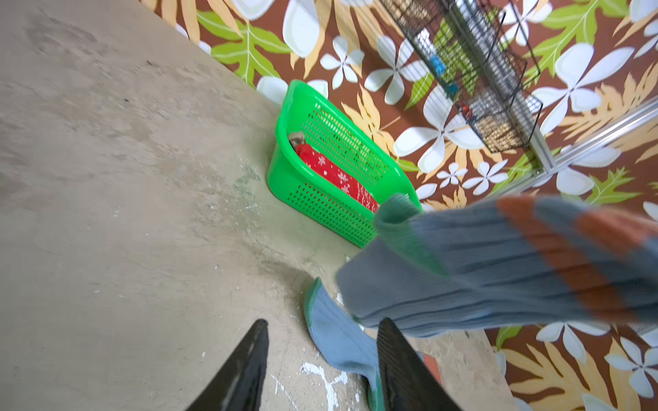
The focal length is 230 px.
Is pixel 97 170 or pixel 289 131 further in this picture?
pixel 289 131

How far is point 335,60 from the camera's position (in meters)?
0.52

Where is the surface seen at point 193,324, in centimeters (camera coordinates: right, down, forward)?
(-12.1, 10.3, 20.8)

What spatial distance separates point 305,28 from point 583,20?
1.924ft

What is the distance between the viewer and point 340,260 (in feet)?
1.29

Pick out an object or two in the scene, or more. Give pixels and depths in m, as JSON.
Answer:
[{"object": "red snowflake sock", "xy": [334, 173], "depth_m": 0.430}]

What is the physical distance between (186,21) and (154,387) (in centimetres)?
56.8

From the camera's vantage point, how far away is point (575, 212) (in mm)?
82

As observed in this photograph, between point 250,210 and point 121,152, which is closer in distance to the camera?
point 121,152

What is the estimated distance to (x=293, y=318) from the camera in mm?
277

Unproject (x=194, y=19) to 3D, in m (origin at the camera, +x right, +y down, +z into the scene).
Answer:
(-0.261, -0.340, 0.456)

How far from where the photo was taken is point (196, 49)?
44.2 cm

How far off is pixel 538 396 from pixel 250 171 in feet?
2.81

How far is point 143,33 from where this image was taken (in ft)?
1.20

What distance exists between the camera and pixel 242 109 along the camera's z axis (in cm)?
43.6

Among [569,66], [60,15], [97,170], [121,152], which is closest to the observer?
[97,170]

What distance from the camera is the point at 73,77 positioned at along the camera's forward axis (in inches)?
9.96

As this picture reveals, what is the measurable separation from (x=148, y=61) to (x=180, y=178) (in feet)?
0.67
